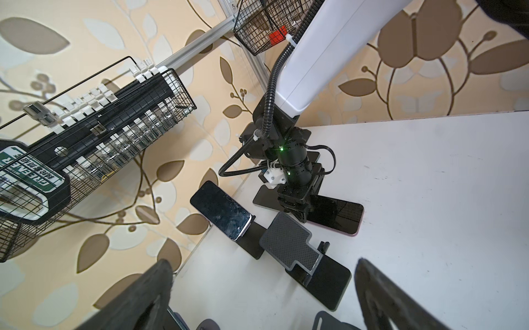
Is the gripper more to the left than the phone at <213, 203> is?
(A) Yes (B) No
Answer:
B
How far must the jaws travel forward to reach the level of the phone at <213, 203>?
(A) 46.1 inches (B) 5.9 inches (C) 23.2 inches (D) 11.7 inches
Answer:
D
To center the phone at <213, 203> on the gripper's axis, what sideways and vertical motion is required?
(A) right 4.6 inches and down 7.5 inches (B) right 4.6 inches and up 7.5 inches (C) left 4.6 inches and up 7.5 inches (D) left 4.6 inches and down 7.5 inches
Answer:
D
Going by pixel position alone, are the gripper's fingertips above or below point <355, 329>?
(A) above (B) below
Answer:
A
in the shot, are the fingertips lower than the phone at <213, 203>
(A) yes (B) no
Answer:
A
